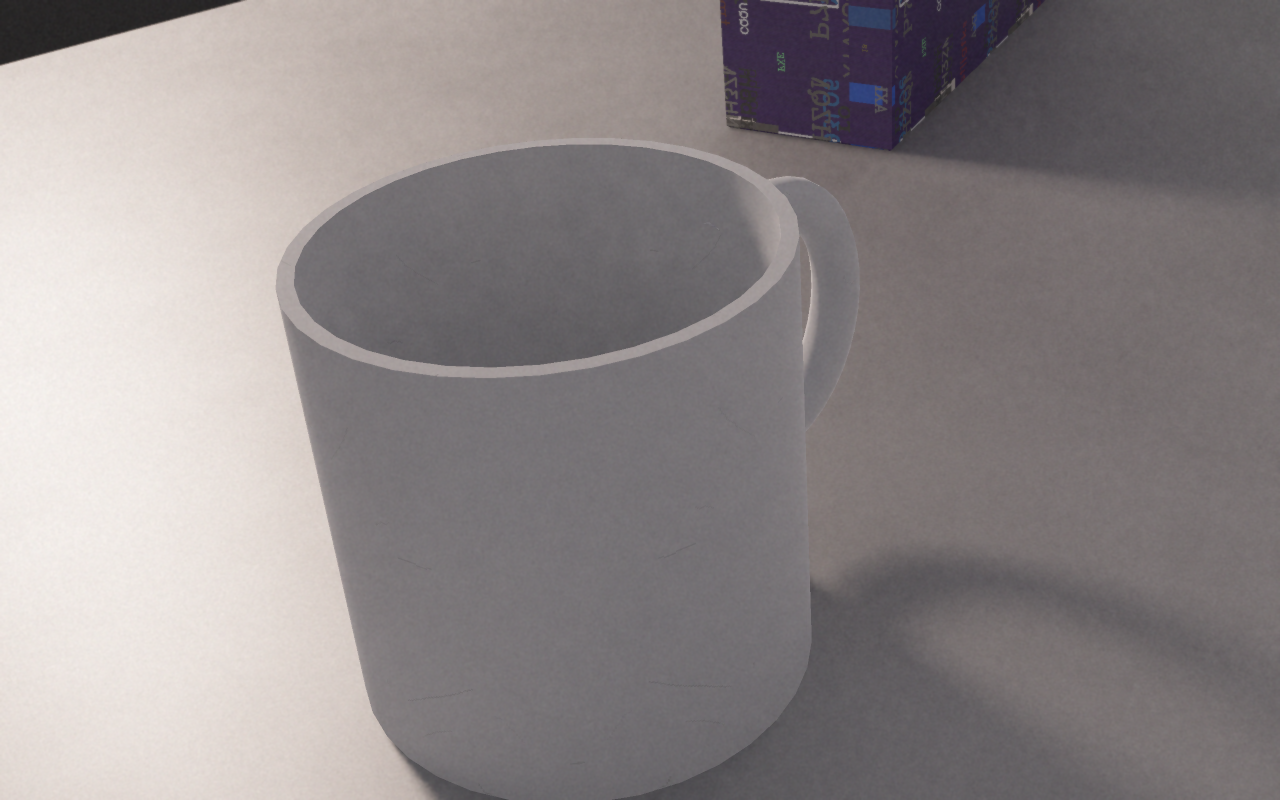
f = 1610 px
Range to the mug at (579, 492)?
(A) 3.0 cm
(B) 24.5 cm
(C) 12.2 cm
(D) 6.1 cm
(B) 24.5 cm
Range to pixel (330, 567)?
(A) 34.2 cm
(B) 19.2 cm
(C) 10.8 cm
(A) 34.2 cm
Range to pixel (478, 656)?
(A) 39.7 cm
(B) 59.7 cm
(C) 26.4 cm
(C) 26.4 cm
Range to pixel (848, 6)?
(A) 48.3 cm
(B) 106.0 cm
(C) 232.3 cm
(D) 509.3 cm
(A) 48.3 cm
